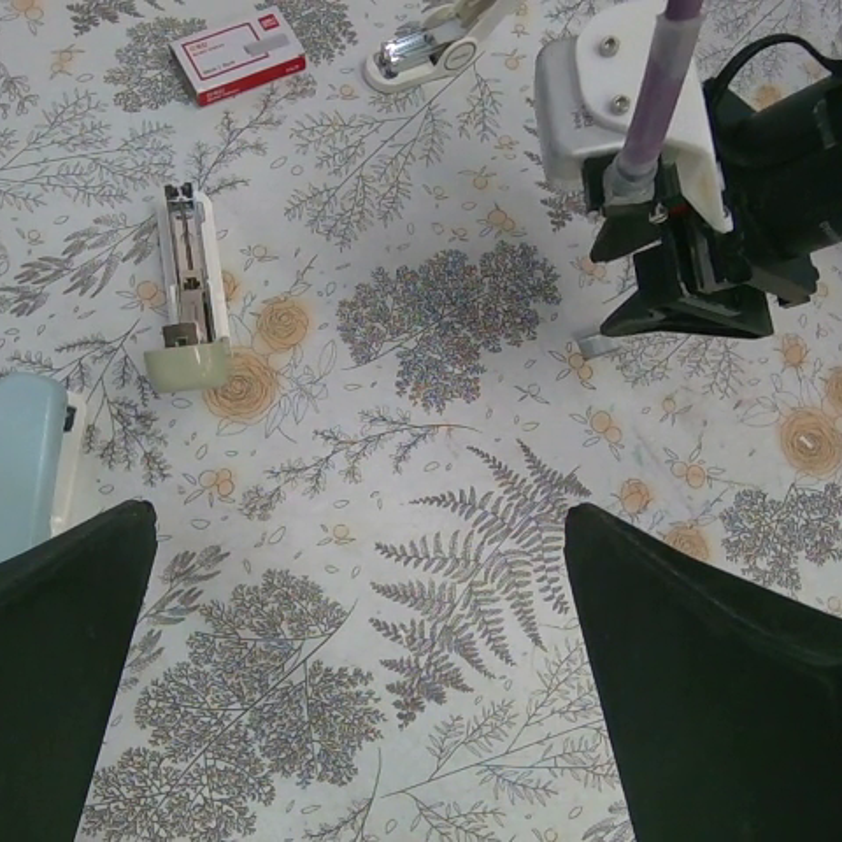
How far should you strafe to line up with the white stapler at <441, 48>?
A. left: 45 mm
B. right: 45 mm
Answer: B
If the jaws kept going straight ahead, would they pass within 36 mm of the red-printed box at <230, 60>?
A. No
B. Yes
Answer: A
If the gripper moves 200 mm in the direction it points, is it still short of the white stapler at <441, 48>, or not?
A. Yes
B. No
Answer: A
